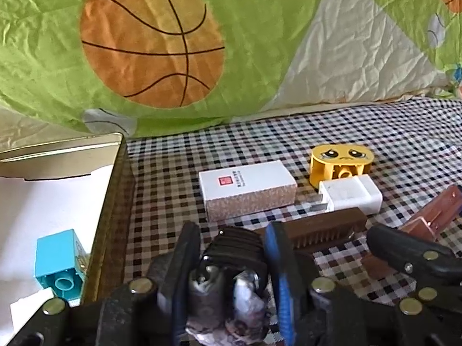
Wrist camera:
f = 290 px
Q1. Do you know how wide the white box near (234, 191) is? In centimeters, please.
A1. Close to 4.3 cm.

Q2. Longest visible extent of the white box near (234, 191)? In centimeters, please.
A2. Best guess, 7.7 cm.

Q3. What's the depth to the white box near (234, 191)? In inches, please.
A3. The white box near (234, 191) sits about 9.2 in away.

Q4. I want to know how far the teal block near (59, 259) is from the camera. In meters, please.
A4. The camera is 0.155 m from the teal block near (59, 259).

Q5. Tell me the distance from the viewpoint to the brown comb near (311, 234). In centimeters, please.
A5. Around 19.4 cm.

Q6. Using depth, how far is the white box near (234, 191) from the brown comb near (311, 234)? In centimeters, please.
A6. About 7.2 cm.

